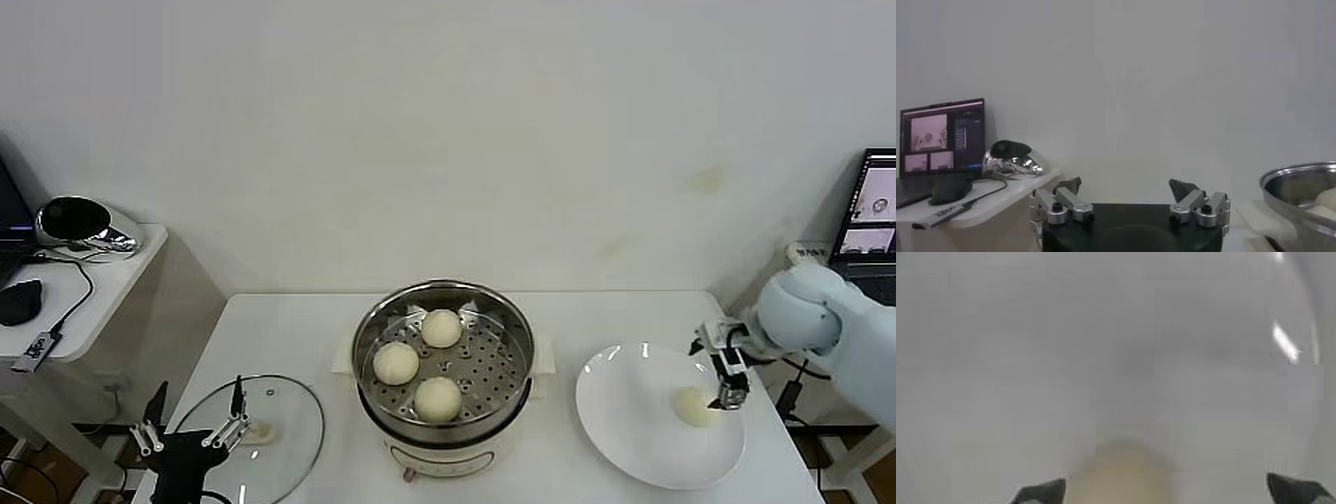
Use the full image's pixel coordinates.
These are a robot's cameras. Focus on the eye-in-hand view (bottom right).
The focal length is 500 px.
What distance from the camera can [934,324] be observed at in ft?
1.028

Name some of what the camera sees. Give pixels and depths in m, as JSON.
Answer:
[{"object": "bun", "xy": [1127, 491], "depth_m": 0.361}]

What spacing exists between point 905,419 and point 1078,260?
0.490 feet

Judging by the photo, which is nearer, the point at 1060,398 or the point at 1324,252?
the point at 1060,398

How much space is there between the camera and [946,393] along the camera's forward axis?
322mm

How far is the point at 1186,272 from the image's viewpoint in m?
0.352

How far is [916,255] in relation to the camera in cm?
30.2

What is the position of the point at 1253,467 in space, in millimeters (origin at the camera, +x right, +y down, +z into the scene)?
(109, 70, 384)

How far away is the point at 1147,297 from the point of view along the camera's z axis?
0.349 metres

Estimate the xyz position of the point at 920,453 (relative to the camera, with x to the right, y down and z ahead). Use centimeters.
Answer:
(-12.3, 4.8, 32.0)

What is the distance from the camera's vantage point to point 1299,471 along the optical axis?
392 mm

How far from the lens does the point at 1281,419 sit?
0.383 metres

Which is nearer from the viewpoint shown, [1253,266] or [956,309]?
[956,309]

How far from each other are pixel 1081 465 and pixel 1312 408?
7.40 inches

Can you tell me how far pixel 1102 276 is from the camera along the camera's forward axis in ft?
1.113

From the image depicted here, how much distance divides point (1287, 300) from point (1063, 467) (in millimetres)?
205

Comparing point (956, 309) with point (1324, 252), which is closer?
point (956, 309)

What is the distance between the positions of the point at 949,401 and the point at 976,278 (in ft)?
0.263
